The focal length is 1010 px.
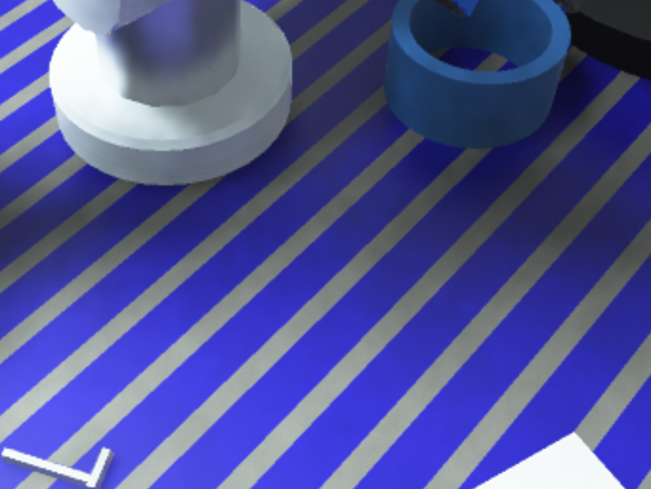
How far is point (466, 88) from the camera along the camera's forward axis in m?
0.54

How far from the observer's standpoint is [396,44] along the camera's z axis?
0.56 meters

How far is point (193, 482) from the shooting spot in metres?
0.44

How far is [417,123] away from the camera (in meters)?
0.57

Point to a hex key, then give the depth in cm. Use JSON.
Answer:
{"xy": [62, 470], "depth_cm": 43.1}

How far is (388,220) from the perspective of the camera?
1.759 feet
